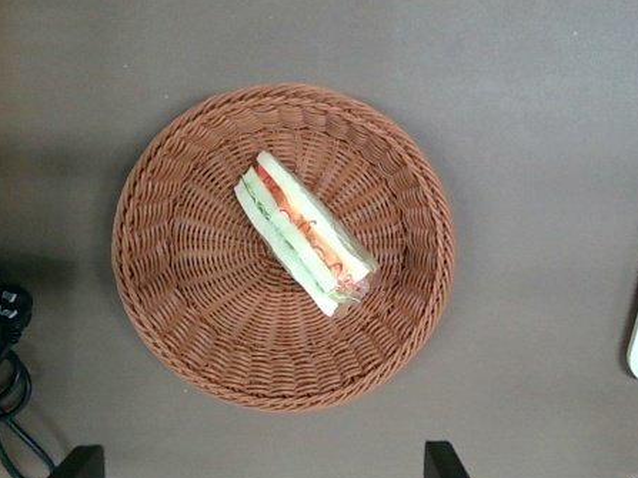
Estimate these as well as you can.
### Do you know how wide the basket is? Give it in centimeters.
roughly 29.0 cm

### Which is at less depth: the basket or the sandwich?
The sandwich is nearer.

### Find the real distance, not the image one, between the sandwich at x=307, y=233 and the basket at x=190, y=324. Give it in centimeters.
My estimate is 17.5 cm.

